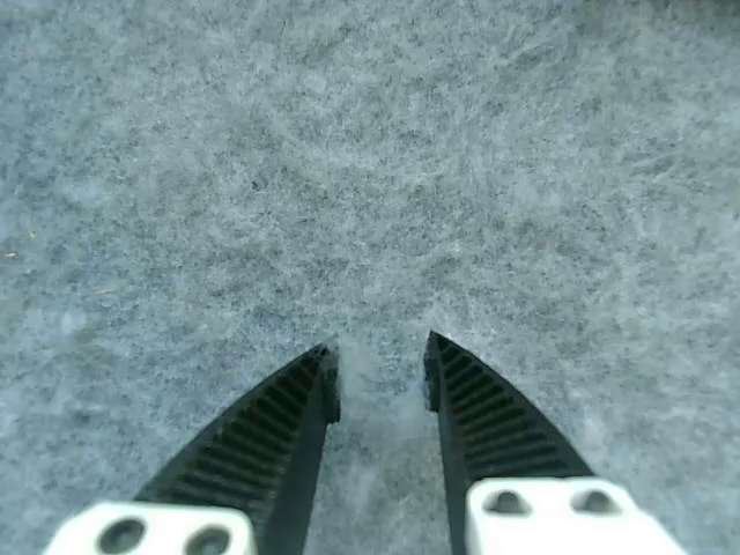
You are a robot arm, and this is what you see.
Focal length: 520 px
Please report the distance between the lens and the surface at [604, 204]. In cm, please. 12.9 cm
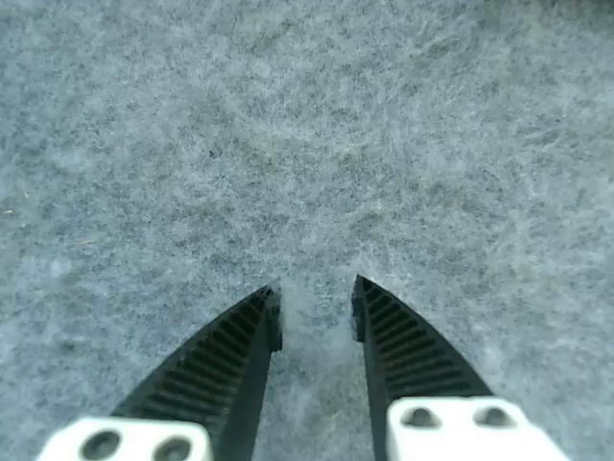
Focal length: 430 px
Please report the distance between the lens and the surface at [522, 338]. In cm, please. 12.4 cm
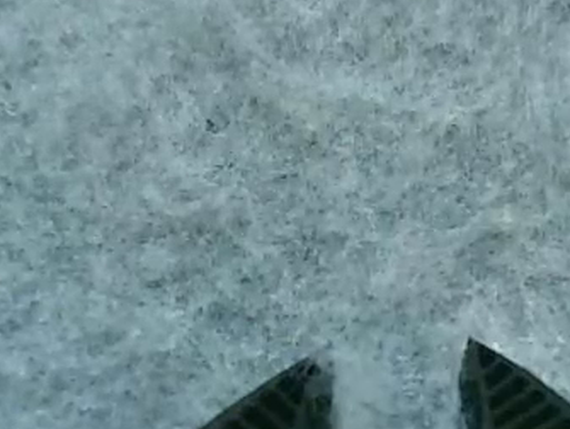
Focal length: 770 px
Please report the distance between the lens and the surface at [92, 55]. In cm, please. 14.4 cm
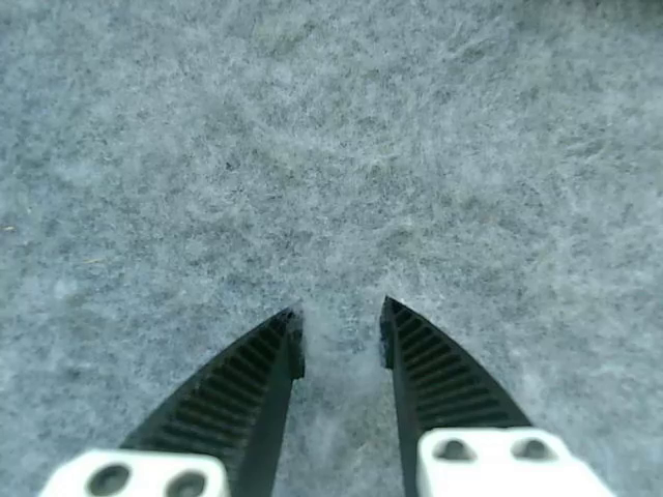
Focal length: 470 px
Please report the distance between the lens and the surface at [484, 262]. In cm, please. 12.8 cm
